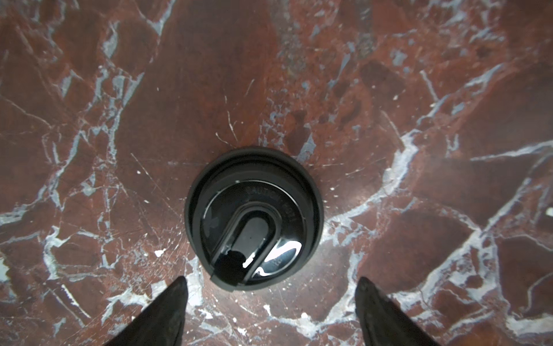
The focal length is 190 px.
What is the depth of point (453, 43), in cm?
11.0
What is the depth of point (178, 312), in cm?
8.5
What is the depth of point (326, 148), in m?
0.123
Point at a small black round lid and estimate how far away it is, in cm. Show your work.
Position in the image: (254, 207)
Edge pixels: (219, 157), (289, 275)
Apparent size = √((289 - 219)² + (275 - 157)²) = 137 px
Actual size ≈ 8.1 cm
Depth = focal length × actual size / apparent size = 190 × 8.1 / 137 = 11.2 cm
